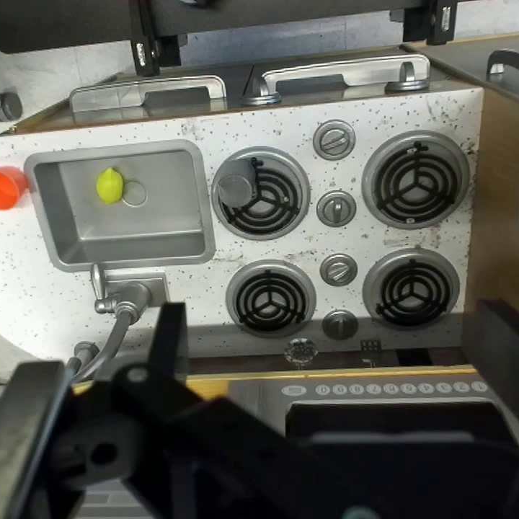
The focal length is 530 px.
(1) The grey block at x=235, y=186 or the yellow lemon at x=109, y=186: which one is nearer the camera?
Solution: the grey block
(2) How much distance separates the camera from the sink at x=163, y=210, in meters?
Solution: 0.801 meters
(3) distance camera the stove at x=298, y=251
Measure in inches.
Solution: 29.3 inches
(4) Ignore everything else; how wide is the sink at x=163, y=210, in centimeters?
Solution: 24.5 centimeters
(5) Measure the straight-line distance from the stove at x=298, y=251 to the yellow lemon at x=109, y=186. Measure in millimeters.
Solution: 288 millimeters
